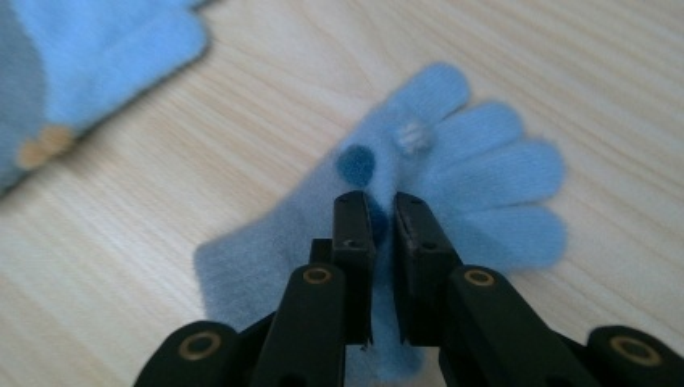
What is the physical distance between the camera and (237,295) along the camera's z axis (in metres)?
0.089

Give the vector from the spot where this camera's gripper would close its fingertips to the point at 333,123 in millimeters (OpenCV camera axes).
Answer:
(-12, -32, 15)

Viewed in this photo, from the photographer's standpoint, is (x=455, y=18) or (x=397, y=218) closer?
(x=397, y=218)

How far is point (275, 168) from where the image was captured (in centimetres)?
12.6

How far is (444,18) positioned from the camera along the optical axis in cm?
13.3

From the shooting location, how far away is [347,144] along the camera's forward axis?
0.324 feet

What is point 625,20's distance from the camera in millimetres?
128

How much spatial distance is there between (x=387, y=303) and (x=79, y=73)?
0.416 ft

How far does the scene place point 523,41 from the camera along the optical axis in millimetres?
129

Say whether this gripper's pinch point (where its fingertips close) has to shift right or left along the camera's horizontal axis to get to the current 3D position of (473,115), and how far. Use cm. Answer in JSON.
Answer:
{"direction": "right", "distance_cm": 2.9}

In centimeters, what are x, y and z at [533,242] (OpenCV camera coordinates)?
(5.2, 1.3, 9.5)

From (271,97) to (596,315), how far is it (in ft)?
0.436

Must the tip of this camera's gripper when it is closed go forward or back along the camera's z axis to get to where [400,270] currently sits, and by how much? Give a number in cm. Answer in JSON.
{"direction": "back", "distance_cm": 3.3}

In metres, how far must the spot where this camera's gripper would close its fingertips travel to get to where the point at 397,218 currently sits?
0.028

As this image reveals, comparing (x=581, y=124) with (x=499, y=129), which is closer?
(x=499, y=129)

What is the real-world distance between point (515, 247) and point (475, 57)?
0.242 ft

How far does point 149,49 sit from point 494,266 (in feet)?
0.452

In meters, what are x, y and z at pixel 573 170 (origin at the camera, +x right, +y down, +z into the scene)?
(0.080, -0.008, 0.120)

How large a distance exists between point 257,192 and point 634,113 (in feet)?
0.447

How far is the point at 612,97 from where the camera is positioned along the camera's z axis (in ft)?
0.407

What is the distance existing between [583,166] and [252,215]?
0.116m

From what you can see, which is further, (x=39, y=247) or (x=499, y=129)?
(x=39, y=247)

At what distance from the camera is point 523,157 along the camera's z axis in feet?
0.320

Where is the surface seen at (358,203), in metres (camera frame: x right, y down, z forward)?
(0.004, 0.003, 0.086)

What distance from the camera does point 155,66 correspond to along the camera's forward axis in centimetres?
12.7
